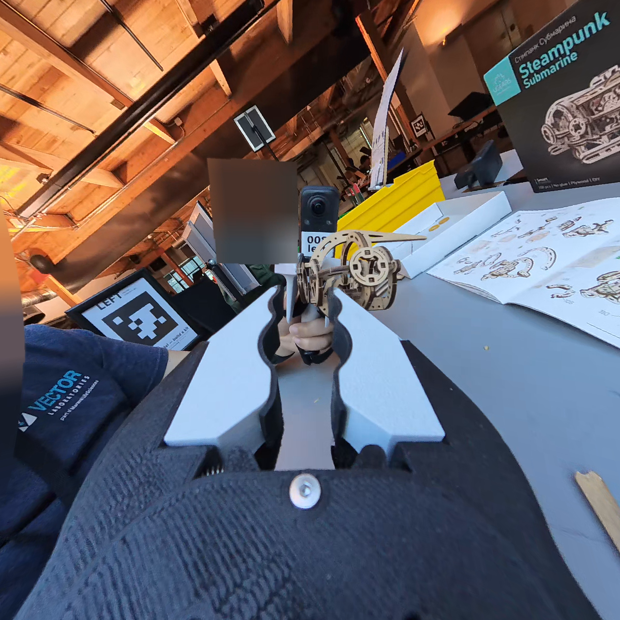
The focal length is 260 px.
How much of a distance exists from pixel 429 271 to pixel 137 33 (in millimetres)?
4274

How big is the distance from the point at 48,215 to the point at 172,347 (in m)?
5.558

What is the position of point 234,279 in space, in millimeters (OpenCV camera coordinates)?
(-265, -108, 914)

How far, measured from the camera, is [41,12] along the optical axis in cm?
215.6

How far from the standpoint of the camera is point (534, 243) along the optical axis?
0.263 meters

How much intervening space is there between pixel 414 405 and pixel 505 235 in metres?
0.354

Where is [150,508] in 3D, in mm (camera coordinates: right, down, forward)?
(-29, 37, 48)

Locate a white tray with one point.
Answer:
(453, 221)

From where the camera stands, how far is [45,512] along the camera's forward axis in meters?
0.230

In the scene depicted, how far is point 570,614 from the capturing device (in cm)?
4.0

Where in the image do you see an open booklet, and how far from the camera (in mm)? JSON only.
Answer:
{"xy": [536, 261], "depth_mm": 240}

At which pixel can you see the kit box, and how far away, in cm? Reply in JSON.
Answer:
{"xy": [563, 100], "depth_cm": 27.0}

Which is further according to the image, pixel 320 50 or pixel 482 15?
pixel 482 15

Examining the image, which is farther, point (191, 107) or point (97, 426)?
point (191, 107)

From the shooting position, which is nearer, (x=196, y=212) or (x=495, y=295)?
(x=495, y=295)

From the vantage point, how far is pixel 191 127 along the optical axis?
4.484 meters

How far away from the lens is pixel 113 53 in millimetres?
2799

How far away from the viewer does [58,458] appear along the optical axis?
26.4 cm

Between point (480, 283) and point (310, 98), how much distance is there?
5572 mm

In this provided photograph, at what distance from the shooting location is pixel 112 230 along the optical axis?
4975 mm

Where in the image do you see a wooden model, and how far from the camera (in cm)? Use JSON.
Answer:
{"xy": [369, 272], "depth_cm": 15.0}
